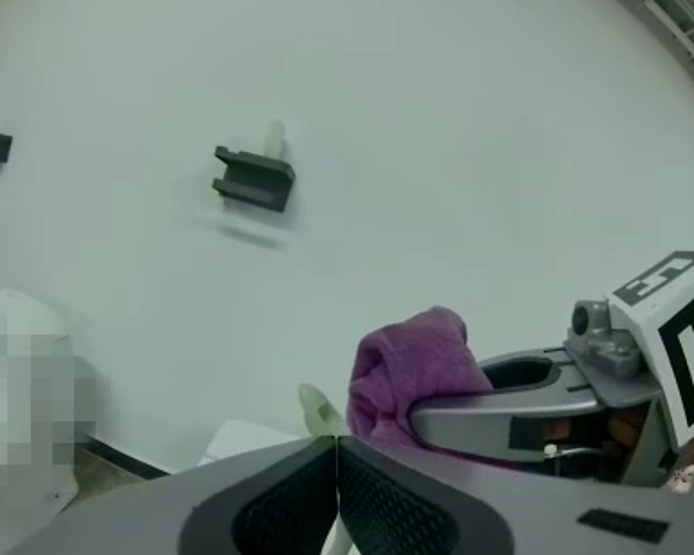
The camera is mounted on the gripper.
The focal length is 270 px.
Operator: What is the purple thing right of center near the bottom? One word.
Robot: Cloth
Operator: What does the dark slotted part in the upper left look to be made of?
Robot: Probably black plastic
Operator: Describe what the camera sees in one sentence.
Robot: A gripper looks over a pale, smooth surface with a dark slotted part on it, while another gripper with a black-and-white marker holds a purple cloth at the lower right.
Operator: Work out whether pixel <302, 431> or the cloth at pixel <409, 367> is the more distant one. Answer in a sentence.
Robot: Between pixel <302, 431> and the cloth at pixel <409, 367>, the one lying at greater depth is pixel <302, 431>.
